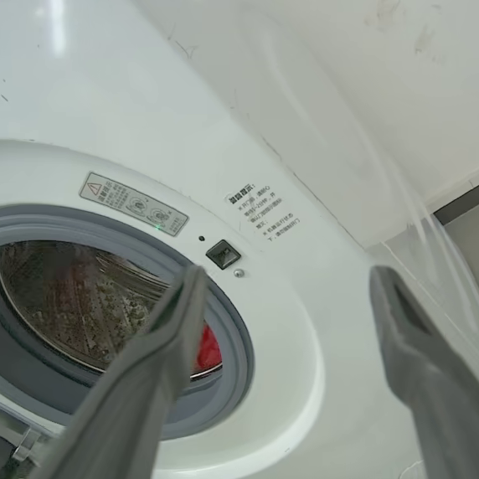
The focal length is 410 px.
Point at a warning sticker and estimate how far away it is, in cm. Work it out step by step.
Pixel: (110, 193)
Endpoints: (84, 182), (183, 225)
Apparent span = sqrt((183 - 84)**2 + (225 - 182)**2) = 108 px
Physical span ~ 8.3 cm
Depth = focal length * physical span / apparent span = 410 * 8.3 / 108 = 31.5 cm
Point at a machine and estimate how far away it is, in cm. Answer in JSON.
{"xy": [69, 149], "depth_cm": 28.8}
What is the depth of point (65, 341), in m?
0.588
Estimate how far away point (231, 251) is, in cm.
34.8
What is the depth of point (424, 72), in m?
0.788
